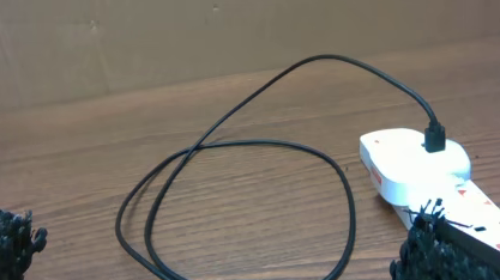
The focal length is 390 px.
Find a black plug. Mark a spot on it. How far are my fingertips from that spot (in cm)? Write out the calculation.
Where the fingertips would meet: at (219, 233), depth ≈ 9.5 cm
Black plug: at (435, 129), depth ≈ 30.0 cm
Forward = object depth − fingertip depth = 30.0 − 9.5 = 20.5 cm
Right of the fingertips ≈ 16.7 cm
Down from the fingertips ≈ -0.4 cm
Straight-line distance = √(forward² + right² + down²) = √(20.5² + 16.7² + (-0.4)²) = 26.4 cm
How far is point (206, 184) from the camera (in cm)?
41.3
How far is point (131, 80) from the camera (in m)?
0.643
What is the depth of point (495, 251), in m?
0.072
